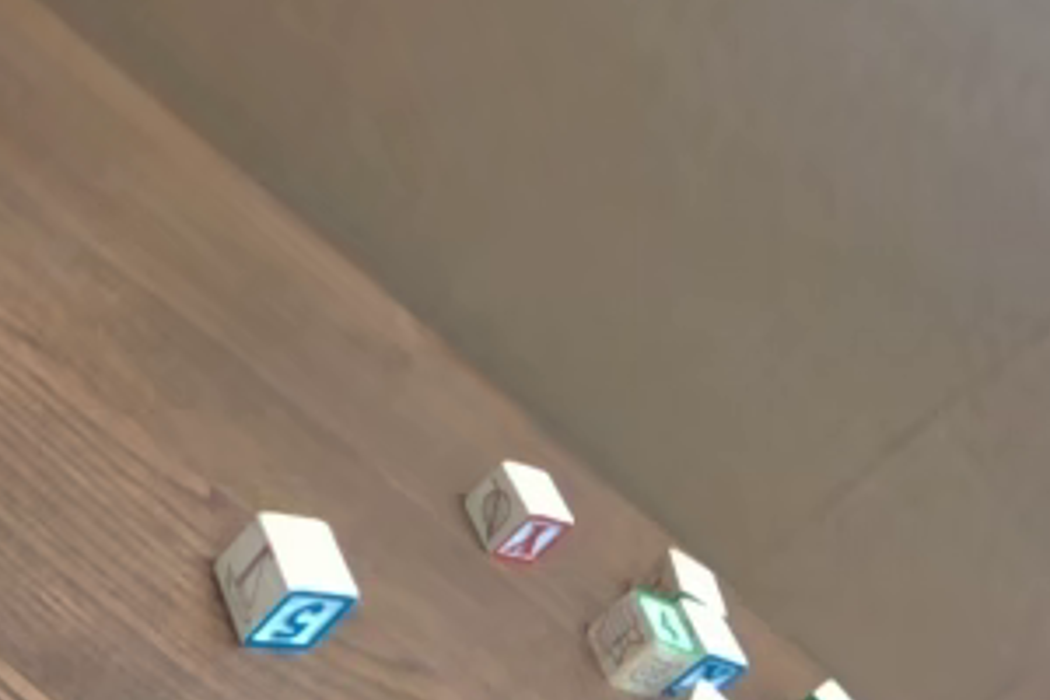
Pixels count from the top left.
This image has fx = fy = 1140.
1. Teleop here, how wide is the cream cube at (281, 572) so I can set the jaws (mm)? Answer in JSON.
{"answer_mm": 38}
